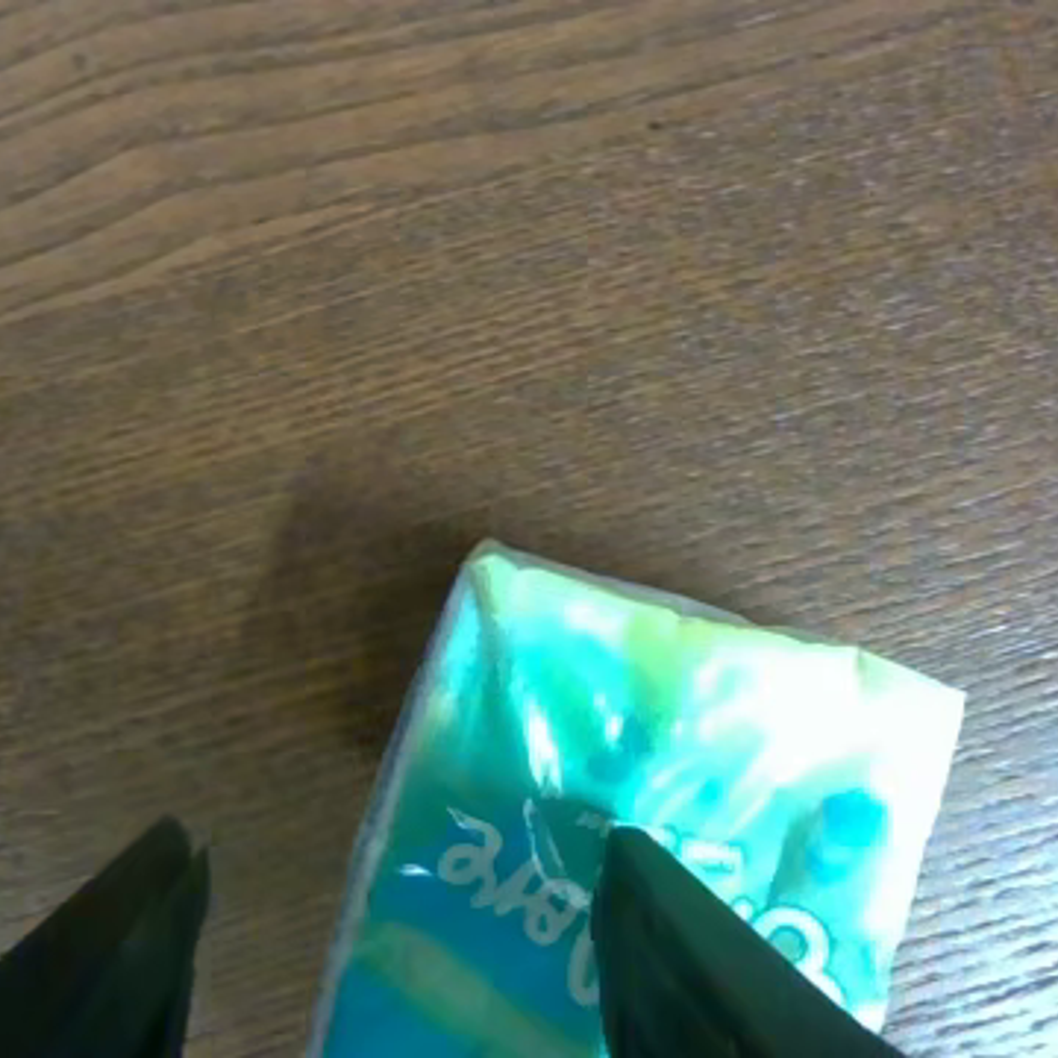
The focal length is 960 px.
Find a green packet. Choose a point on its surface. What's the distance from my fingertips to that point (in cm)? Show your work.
Where the fingertips would meet: pixel (389, 876), depth ≈ 9.5 cm
Green packet: pixel (612, 709), depth ≈ 9.4 cm
Ahead = object depth − fingertip depth = 9.4 − 9.5 = -0.1 cm
Right of the fingertips ≈ 2.2 cm
Down from the fingertips ≈ -1.7 cm
Straight-line distance = √(ahead² + right² + down²) = √((-0.1)² + 2.2² + (-1.7)²) = 2.8 cm
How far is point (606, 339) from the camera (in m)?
0.123
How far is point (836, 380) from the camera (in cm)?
12.2
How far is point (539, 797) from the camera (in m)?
0.094
